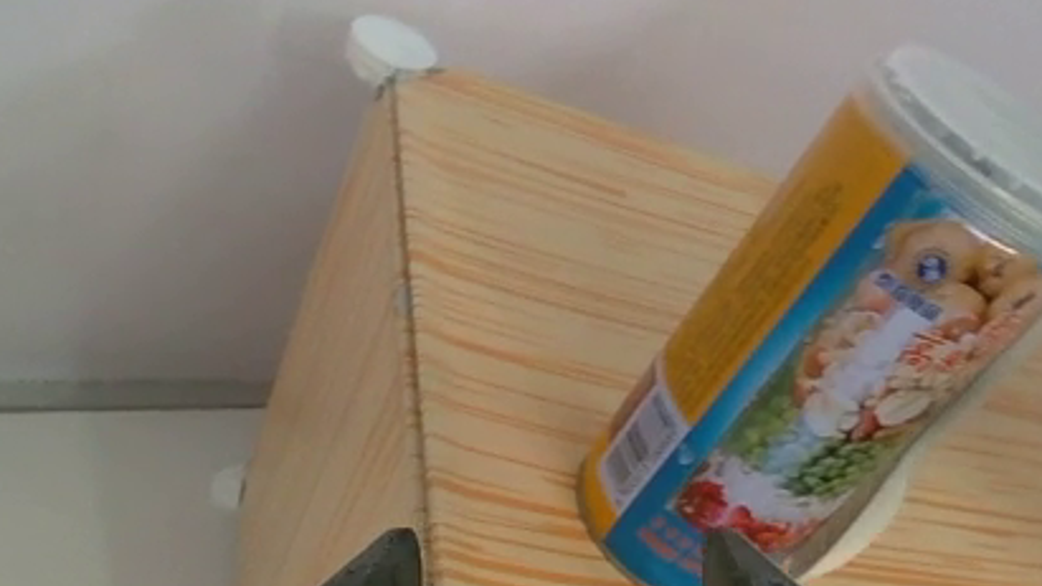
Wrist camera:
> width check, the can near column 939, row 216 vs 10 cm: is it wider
no
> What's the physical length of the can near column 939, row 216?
15.3 cm, roughly.
